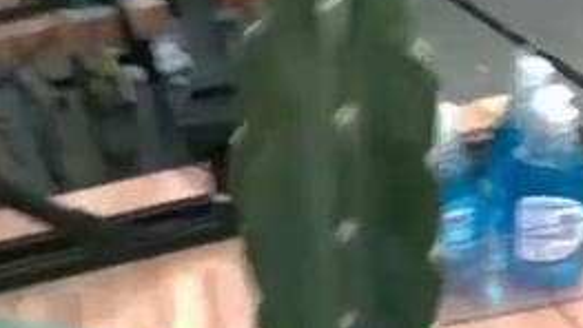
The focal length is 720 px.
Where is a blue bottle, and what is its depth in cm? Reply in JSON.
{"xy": [548, 216], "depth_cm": 56.9}
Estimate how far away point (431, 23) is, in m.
3.742
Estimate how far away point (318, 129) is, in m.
0.204
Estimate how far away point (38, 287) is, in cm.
72.6
